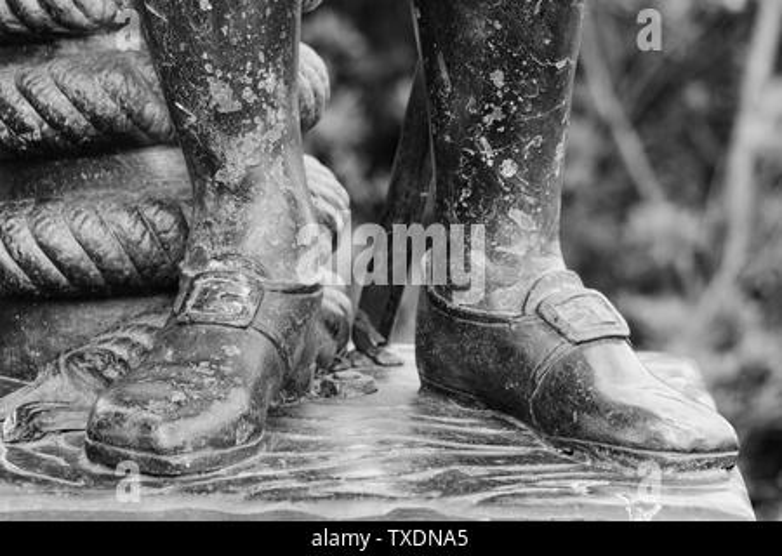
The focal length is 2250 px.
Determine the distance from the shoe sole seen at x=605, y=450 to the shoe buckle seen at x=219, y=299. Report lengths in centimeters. About 37 centimeters.
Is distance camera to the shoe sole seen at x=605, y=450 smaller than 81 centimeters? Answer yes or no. No.
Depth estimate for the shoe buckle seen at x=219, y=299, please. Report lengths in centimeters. About 204 centimeters.
